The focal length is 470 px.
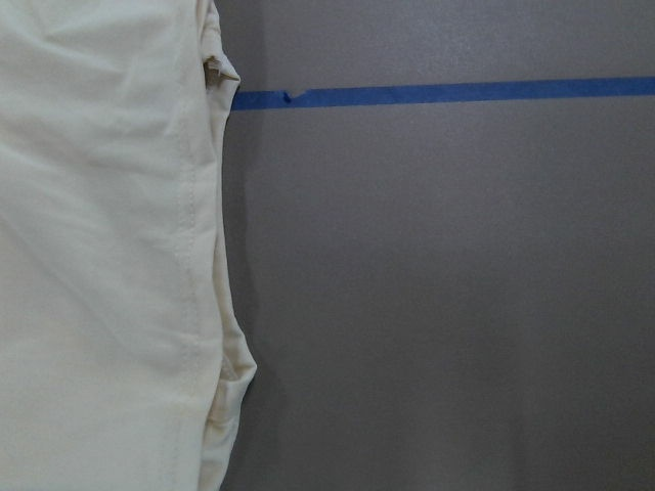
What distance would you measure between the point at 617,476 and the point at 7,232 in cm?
31.4

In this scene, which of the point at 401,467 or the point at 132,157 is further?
the point at 132,157

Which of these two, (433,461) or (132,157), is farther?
(132,157)

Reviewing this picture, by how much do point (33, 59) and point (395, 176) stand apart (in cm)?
20.6

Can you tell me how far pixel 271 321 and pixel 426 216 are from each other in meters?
0.093

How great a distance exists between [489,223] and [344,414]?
0.382 ft

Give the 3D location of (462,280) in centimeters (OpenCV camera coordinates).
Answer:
(6.5, 1.8, 23.0)

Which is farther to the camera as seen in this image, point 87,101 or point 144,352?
point 87,101

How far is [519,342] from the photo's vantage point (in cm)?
22.5

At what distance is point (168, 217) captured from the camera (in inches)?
9.33

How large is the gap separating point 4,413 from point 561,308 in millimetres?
271

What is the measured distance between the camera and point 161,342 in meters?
0.227

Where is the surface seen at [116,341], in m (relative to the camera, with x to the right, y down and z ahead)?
(-0.103, 0.047, 0.228)

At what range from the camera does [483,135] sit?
0.793ft

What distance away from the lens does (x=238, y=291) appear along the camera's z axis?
0.769 ft

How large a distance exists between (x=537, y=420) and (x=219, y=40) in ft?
0.808

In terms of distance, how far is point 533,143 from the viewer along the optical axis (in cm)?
24.0

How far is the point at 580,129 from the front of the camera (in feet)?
0.786

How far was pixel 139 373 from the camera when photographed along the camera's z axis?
22.6 cm

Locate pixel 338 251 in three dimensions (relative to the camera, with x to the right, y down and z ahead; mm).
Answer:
(5, 4, 235)

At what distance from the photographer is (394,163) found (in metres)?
0.241
